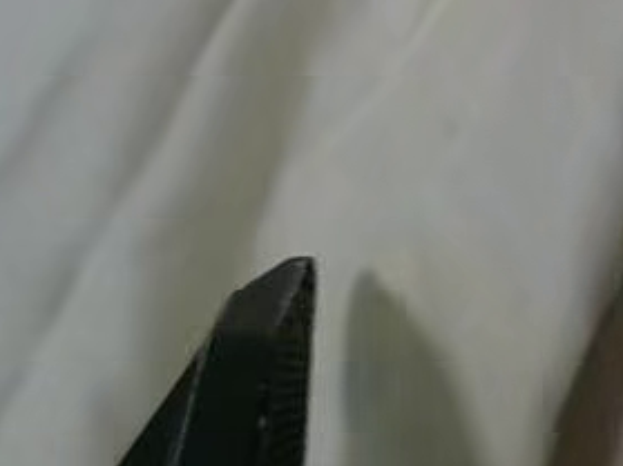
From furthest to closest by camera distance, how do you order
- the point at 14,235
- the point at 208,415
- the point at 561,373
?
the point at 14,235 → the point at 561,373 → the point at 208,415

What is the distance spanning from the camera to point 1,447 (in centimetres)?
12.5

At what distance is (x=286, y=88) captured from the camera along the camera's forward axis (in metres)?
0.14

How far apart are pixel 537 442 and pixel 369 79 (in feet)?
0.18

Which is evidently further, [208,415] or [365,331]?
[365,331]

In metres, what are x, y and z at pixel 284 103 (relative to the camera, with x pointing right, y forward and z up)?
(-0.004, 0.134, 0.019)

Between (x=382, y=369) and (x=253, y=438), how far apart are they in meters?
0.04

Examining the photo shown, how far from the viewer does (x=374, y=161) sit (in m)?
0.13

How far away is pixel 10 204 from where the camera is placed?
0.427 ft

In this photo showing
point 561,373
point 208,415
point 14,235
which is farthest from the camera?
point 14,235

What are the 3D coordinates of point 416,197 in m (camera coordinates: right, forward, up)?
(0.014, 0.122, 0.005)

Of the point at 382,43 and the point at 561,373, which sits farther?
the point at 382,43

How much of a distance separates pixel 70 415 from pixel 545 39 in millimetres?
80

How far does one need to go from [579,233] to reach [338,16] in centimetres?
5.1

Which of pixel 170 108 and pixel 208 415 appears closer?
pixel 208 415

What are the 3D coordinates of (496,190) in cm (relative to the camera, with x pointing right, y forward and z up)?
(2.4, 11.7, 0.5)

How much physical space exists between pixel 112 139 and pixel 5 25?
28 mm

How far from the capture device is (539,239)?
0.11 metres

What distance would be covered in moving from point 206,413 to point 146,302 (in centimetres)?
4.8

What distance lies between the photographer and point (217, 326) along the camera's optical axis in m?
0.09

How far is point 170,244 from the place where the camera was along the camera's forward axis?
0.13m

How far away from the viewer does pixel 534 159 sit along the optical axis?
4.54 inches

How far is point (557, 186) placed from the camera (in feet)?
0.37
